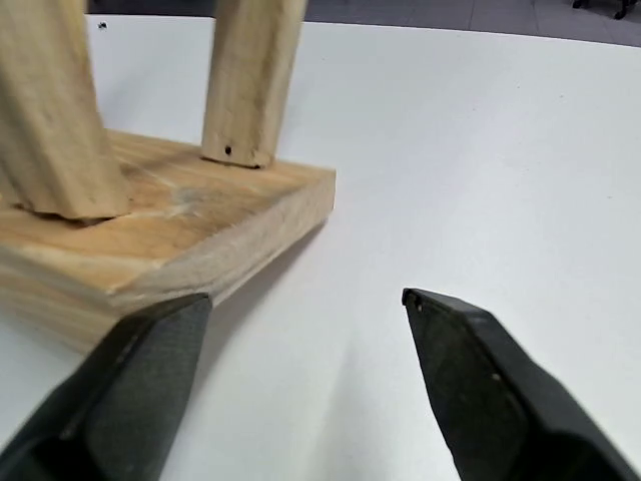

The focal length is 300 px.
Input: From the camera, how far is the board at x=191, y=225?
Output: Approx. 11.2 cm
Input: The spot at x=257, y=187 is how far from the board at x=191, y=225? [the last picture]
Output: Approx. 4.9 cm
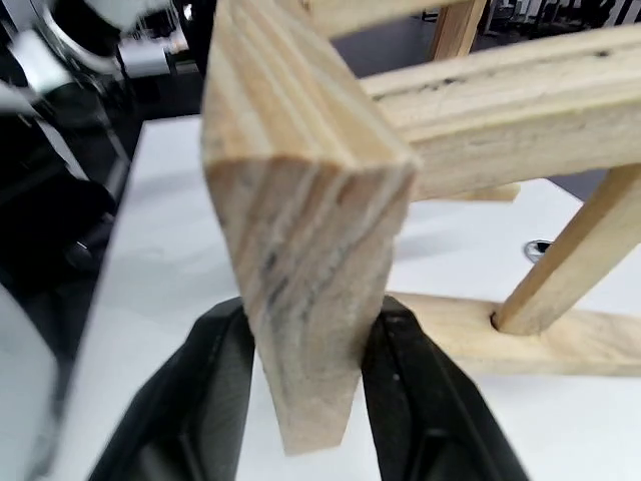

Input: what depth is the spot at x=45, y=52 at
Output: Approx. 25.3 cm
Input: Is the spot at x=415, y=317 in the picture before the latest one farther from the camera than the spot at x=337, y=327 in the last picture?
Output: Yes
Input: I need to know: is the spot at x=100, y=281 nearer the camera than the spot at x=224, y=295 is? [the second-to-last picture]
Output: Yes
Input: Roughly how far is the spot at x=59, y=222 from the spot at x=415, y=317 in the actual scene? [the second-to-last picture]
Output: Approx. 13.1 cm
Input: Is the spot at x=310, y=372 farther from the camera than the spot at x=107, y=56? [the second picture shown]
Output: No
